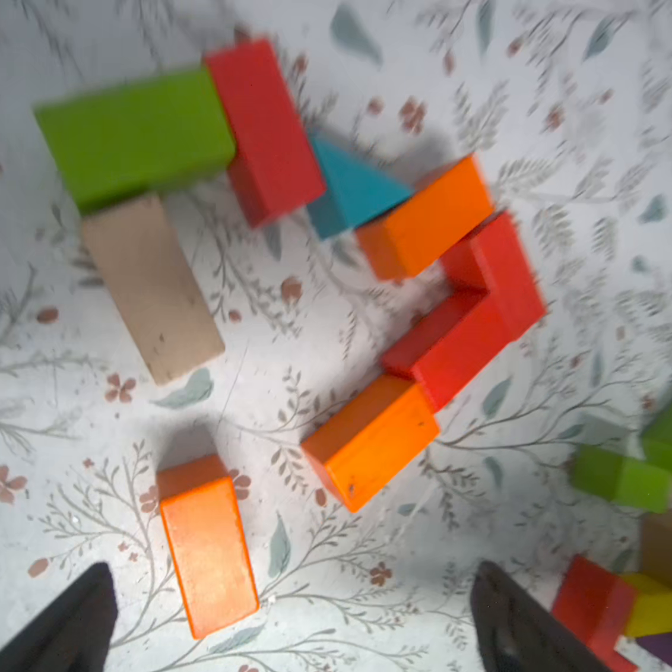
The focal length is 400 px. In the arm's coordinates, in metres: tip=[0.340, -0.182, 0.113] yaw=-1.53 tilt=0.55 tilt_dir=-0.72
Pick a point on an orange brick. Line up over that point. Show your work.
Orange brick: pixel (209, 542)
Going straight down, the gripper lands at: (221, 475)
Offset right in the picture ≈ -0.006 m
Offset up in the picture ≈ -0.025 m
Picture right, in the arm's axes = (cos(yaw), sin(yaw)) = (cos(-1.53), sin(-1.53)) = (0.041, -0.999)
Picture up, in the arm's axes = (-sin(yaw), cos(yaw)) = (0.999, 0.041)
Move = offset right × picture right + offset up × picture up = -0.006 × (0.041, -0.999) + (-0.025) × (0.999, 0.041) = (-0.025, 0.005) m
New position = tip + move = (0.340, -0.182) + (-0.025, 0.005) = (0.315, -0.177) m
Length of the move = √((-0.025)² + 0.005²) = 0.025 m
Lined up to begin with (within 0.02 m)? 0.025 ≥ 0.02, so no
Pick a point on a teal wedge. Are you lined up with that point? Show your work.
Teal wedge: pixel (357, 185)
Going straight down, the gripper lands at: (221, 475)
Offset right in the picture ≈ 0.060 m
Offset up in the picture ≈ 0.112 m
Picture right, in the arm's axes = (cos(yaw), sin(yaw)) = (cos(-1.53), sin(-1.53)) = (0.041, -0.999)
Picture up, in the arm's axes = (-sin(yaw), cos(yaw)) = (0.999, 0.041)
Move = offset right × picture right + offset up × picture up = 0.060 × (0.041, -0.999) + 0.112 × (0.999, 0.041) = (0.114, -0.055) m
New position = tip + move = (0.340, -0.182) + (0.114, -0.055) = (0.454, -0.237) m
Length of the move = √(0.114² + (-0.055)²) = 0.127 m
Lined up (within 0.02 m)? 0.127 ≥ 0.02, so no
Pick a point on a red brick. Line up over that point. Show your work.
Red brick: pixel (264, 130)
Going straight down, the gripper lands at: (221, 475)
Offset right in the picture ≈ 0.018 m
Offset up in the picture ≈ 0.127 m
Picture right, in the arm's axes = (cos(yaw), sin(yaw)) = (cos(-1.53), sin(-1.53)) = (0.041, -0.999)
Picture up, in the arm's axes = (-sin(yaw), cos(yaw)) = (0.999, 0.041)
Move = offset right × picture right + offset up × picture up = 0.018 × (0.041, -0.999) + 0.127 × (0.999, 0.041) = (0.128, -0.013) m
New position = tip + move = (0.340, -0.182) + (0.128, -0.013) = (0.468, -0.195) m
Length of the move = √(0.128² + (-0.013)²) = 0.129 m
Lined up to begin with (within 0.02 m)? 0.129 ≥ 0.02, so no
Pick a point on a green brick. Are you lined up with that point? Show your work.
Green brick: pixel (135, 135)
Going straight down, the gripper lands at: (221, 475)
Offset right in the picture ≈ -0.029 m
Offset up in the picture ≈ 0.118 m
Picture right, in the arm's axes = (cos(yaw), sin(yaw)) = (cos(-1.53), sin(-1.53)) = (0.041, -0.999)
Picture up, in the arm's axes = (-sin(yaw), cos(yaw)) = (0.999, 0.041)
Move = offset right × picture right + offset up × picture up = -0.029 × (0.041, -0.999) + 0.118 × (0.999, 0.041) = (0.117, 0.034) m
New position = tip + move = (0.340, -0.182) + (0.117, 0.034) = (0.457, -0.148) m
Length of the move = √(0.117² + 0.034²) = 0.122 m
Lined up (within 0.02 m)? 0.122 ≥ 0.02, so no
